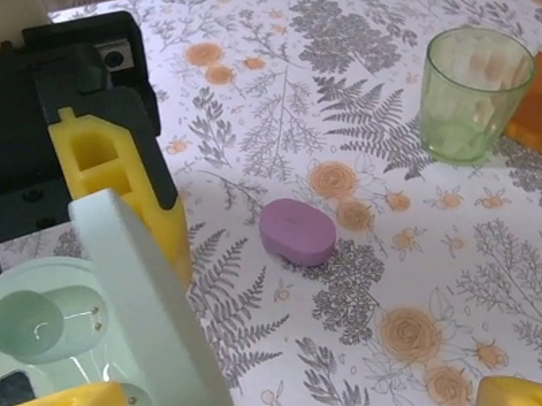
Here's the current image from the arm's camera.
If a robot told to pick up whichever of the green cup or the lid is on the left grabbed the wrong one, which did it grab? the green cup
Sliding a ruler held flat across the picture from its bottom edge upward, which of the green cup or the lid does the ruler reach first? the lid
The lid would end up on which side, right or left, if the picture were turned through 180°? right
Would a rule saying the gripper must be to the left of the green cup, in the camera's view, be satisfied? yes
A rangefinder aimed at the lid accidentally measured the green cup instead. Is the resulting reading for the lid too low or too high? too high
